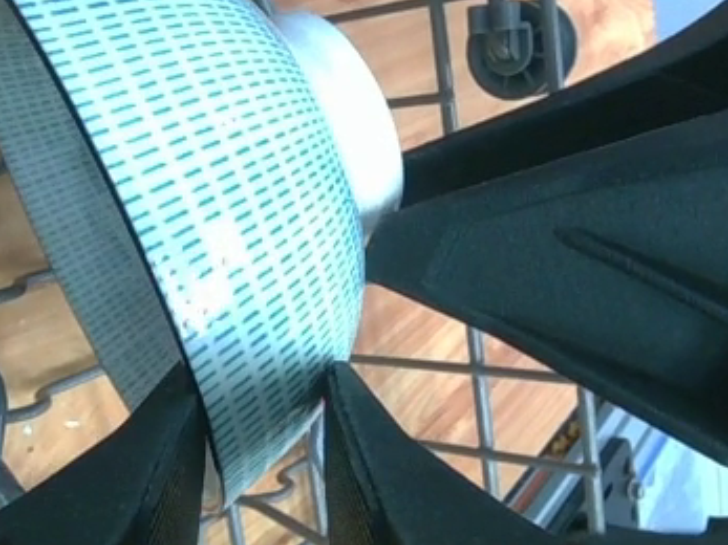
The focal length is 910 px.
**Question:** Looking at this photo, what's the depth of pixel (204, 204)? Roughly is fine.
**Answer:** 12 cm

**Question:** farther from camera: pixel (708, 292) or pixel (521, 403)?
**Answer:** pixel (521, 403)

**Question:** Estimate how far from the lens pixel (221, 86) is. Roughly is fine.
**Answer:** 13 cm

